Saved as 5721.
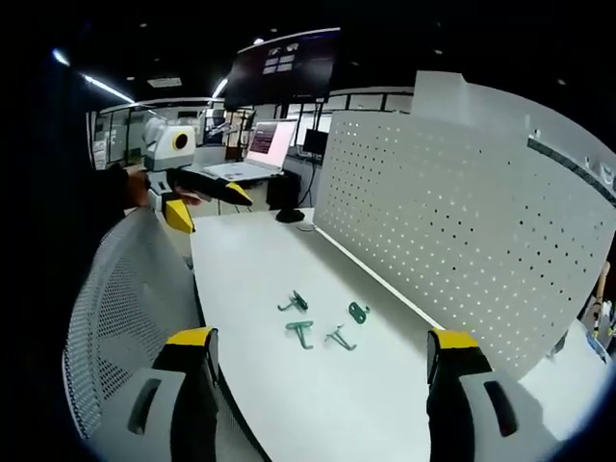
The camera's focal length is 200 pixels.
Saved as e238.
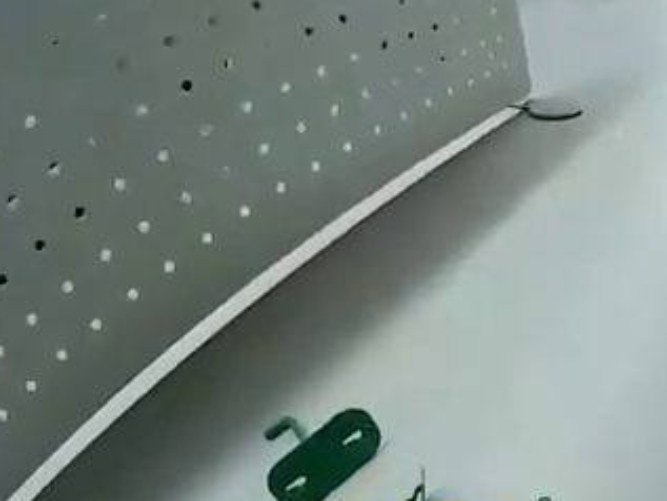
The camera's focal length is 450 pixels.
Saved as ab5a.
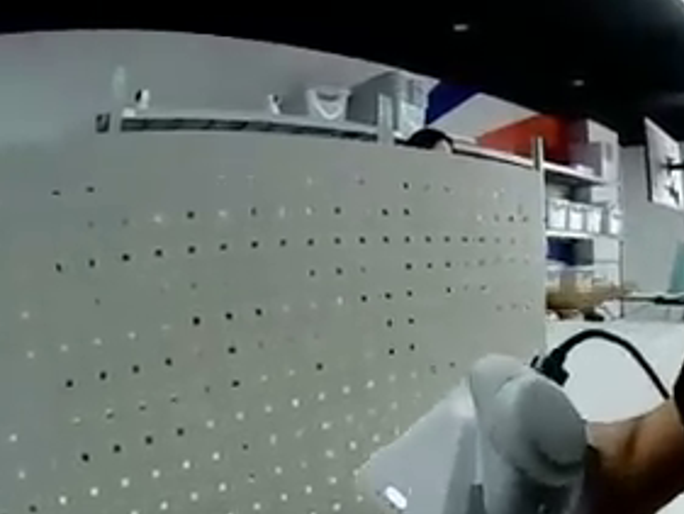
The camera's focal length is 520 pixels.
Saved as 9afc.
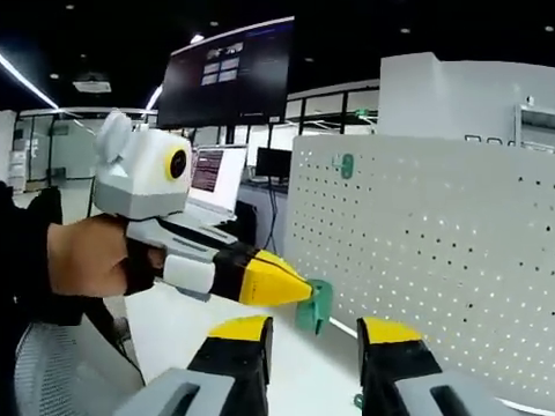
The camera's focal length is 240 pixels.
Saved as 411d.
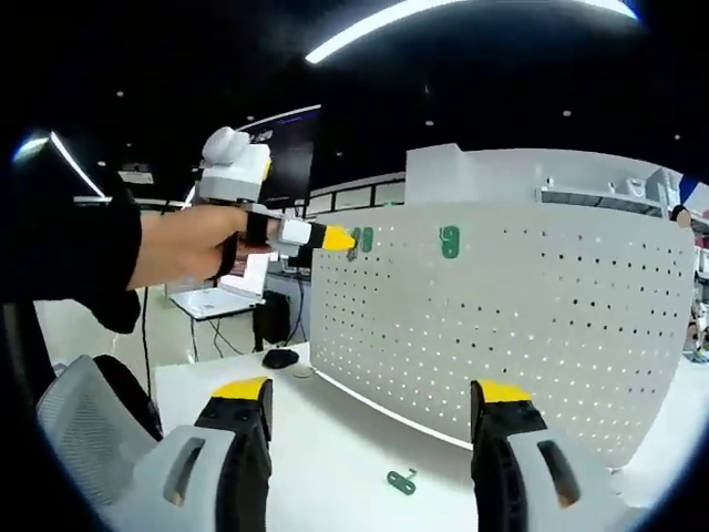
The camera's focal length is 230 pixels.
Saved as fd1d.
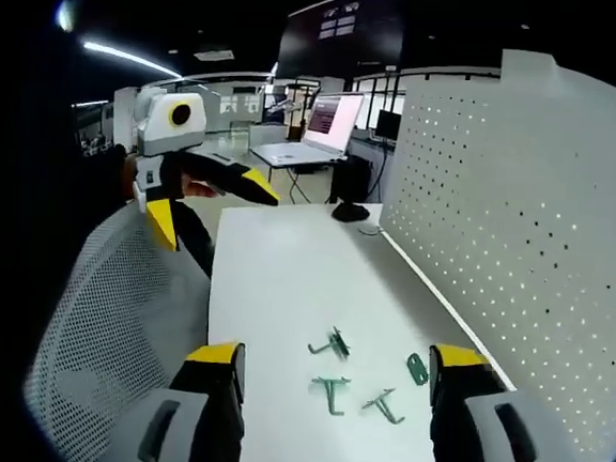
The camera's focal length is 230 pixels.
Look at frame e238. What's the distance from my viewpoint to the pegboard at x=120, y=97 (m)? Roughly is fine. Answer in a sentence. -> Seen from the camera, the pegboard at x=120, y=97 lies at a depth of 0.19 m.
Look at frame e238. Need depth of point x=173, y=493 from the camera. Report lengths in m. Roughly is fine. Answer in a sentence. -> The camera is separated from point x=173, y=493 by 0.17 m.
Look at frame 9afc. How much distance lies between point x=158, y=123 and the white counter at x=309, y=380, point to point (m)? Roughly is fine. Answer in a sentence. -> In the real scene, point x=158, y=123 and the white counter at x=309, y=380 are separated by 1.02 m, point to point.
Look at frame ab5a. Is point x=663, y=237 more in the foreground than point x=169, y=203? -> no
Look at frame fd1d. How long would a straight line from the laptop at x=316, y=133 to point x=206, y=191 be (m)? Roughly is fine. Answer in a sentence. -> The distance separating the laptop at x=316, y=133 and point x=206, y=191 is roughly 0.70 m.
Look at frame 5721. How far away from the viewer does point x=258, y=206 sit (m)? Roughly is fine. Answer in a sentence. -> Point x=258, y=206 lies at roughly 2.83 m from the camera.
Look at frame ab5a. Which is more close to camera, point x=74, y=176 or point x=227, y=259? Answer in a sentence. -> Weighing point x=74, y=176 against point x=227, y=259 for camera distance, the nearer is point x=74, y=176.
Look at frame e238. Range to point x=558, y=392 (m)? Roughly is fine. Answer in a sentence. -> Seen from the camera, point x=558, y=392 lies at a depth of 0.14 m.
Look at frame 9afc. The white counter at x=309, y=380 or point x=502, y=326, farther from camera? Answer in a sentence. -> Of the two, the white counter at x=309, y=380 and point x=502, y=326, the farther is the white counter at x=309, y=380.
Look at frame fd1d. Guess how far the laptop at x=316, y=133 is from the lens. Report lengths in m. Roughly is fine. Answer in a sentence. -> Relative to the camera, the laptop at x=316, y=133 sits at a depth of 0.87 m.
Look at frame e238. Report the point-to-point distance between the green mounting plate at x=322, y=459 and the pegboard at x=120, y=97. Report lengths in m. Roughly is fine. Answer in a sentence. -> The straight-line distance between the green mounting plate at x=322, y=459 and the pegboard at x=120, y=97 is 0.18 m.
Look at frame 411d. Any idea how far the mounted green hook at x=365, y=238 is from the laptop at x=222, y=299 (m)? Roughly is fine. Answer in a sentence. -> The 3D distance between the mounted green hook at x=365, y=238 and the laptop at x=222, y=299 comes to 0.58 m.
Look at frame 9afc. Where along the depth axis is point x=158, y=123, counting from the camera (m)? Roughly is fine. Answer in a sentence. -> Relative to the camera, point x=158, y=123 sits at a depth of 0.90 m.
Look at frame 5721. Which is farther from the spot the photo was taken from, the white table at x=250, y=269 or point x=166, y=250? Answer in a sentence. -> Between the white table at x=250, y=269 and point x=166, y=250, the greater distance from the camera belongs to the white table at x=250, y=269.
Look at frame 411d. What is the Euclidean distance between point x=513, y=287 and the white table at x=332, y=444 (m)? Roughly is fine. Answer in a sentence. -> Taking depth into account, point x=513, y=287 and the white table at x=332, y=444 are 0.34 m apart.
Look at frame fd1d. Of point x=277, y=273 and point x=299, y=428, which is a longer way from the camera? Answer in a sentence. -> Comparing how far point x=277, y=273 and point x=299, y=428 are from the camera, the farther is point x=277, y=273.
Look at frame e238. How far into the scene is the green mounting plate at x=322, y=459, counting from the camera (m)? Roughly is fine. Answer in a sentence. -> In camera coordinates, the green mounting plate at x=322, y=459 has a depth of 0.14 m.
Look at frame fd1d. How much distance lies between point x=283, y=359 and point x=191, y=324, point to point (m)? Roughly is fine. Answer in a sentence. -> From point x=283, y=359 to point x=191, y=324 it is 0.14 m.
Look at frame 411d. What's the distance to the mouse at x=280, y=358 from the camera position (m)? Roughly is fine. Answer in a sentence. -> Relative to the camera, the mouse at x=280, y=358 sits at a depth of 0.55 m.
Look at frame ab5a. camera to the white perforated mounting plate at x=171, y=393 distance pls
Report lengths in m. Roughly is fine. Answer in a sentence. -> The white perforated mounting plate at x=171, y=393 has a depth from the camera of 0.36 m.
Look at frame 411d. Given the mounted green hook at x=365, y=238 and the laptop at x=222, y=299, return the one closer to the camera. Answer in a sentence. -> Of the two, the mounted green hook at x=365, y=238 and the laptop at x=222, y=299, the one nearest the camera is the mounted green hook.
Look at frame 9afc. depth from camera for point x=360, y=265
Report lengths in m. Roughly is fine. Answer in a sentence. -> The z-distance from the camera to point x=360, y=265 is 0.40 m.
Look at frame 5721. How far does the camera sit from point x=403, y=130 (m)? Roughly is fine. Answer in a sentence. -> The depth of point x=403, y=130 is 0.35 m.
